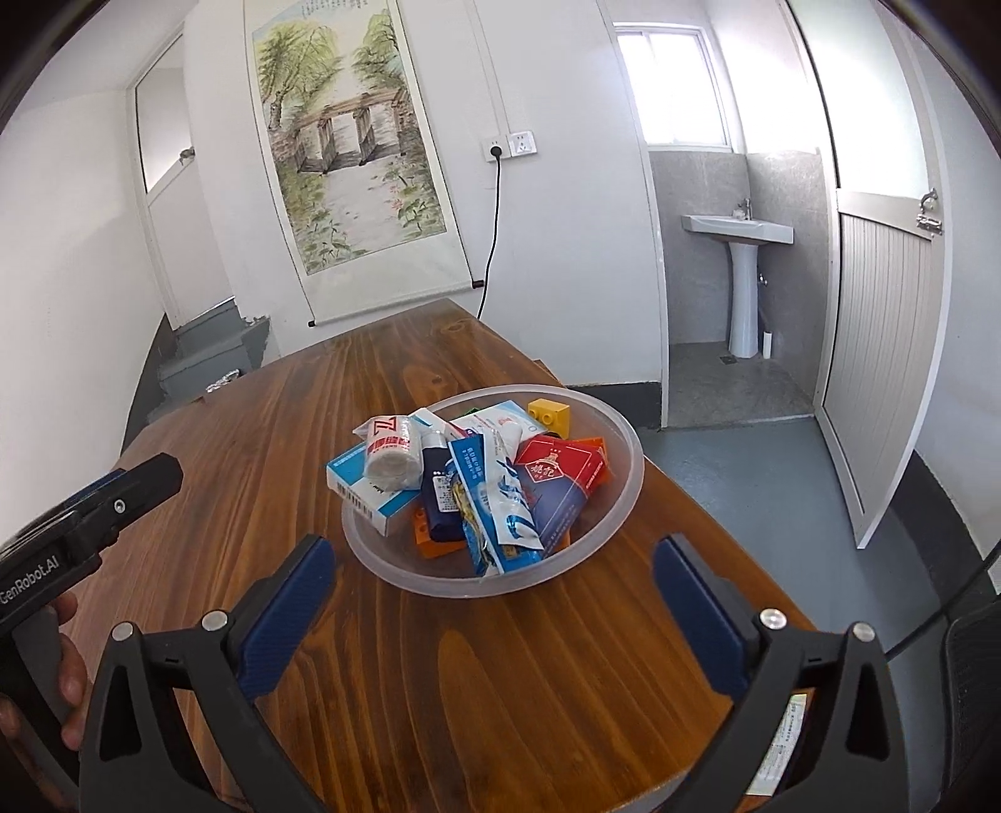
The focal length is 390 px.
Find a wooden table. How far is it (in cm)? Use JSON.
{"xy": [501, 688], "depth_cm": 17.5}
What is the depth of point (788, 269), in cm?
136.3
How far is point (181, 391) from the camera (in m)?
1.645
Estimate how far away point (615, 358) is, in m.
1.379
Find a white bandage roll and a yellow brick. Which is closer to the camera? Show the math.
White bandage roll: at (391, 454), depth ≈ 24.3 cm
Yellow brick: at (551, 416), depth ≈ 32.8 cm
Compare the depths: 24.3 < 32.8
Closer to the camera: white bandage roll
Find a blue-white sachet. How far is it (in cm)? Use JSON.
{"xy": [501, 507], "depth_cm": 21.2}
